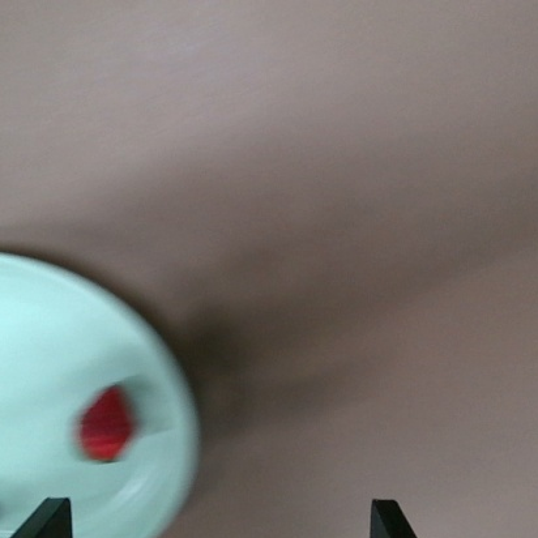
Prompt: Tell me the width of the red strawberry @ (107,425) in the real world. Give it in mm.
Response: 27 millimetres.

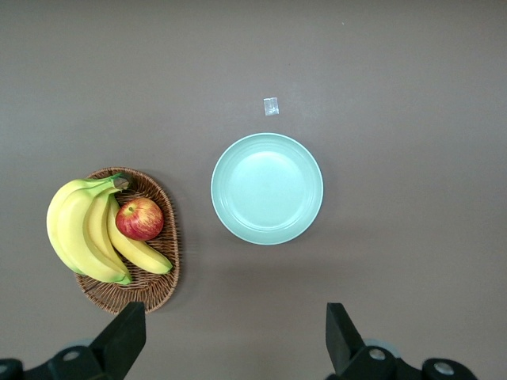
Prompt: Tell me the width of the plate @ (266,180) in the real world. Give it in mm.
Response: 196 millimetres.

